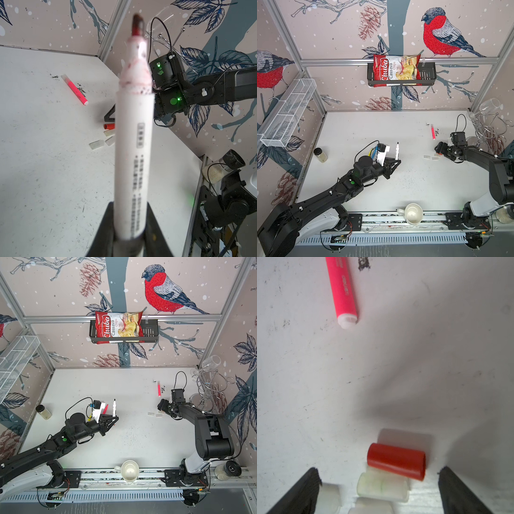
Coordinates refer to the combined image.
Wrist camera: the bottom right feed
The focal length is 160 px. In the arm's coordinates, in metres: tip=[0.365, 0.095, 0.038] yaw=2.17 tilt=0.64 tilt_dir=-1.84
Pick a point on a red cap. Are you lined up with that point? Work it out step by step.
Red cap: pixel (396, 460)
Going straight down, the gripper lands at: (386, 464)
Gap right in the picture: about 0.007 m
Gap up in the picture: about 0.004 m
Picture right, in the arm's axes = (cos(yaw), sin(yaw)) = (cos(2.17), sin(2.17)) = (-0.564, 0.826)
Picture up, in the arm's axes = (-sin(yaw), cos(yaw)) = (-0.826, -0.564)
Move = gap right * picture right + gap up * picture up = 0.007 * (-0.564, 0.826) + 0.004 * (-0.826, -0.564) = (-0.007, 0.004) m
Goal = tip + move = (0.365, 0.095) + (-0.007, 0.004) = (0.358, 0.099) m
Length of the move = sqrt((-0.007)^2 + 0.004^2) = 0.008 m
Lined up (within 0.02 m)? 0.008 < 0.02, so yes
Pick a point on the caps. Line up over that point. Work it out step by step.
Caps: pixel (382, 487)
Going straight down, the gripper lands at: (386, 464)
Gap right in the picture: about -0.009 m
Gap up in the picture: about -0.024 m
Picture right, in the arm's axes = (cos(yaw), sin(yaw)) = (cos(2.17), sin(2.17)) = (-0.564, 0.826)
Picture up, in the arm's axes = (-sin(yaw), cos(yaw)) = (-0.826, -0.564)
Move = gap right * picture right + gap up * picture up = -0.009 * (-0.564, 0.826) + (-0.024) * (-0.826, -0.564) = (0.025, 0.006) m
Goal = tip + move = (0.365, 0.095) + (0.025, 0.006) = (0.390, 0.101) m
Length of the move = sqrt(0.025^2 + 0.006^2) = 0.026 m
Lined up before the move (within 0.02 m)? 0.026 >= 0.02, so no
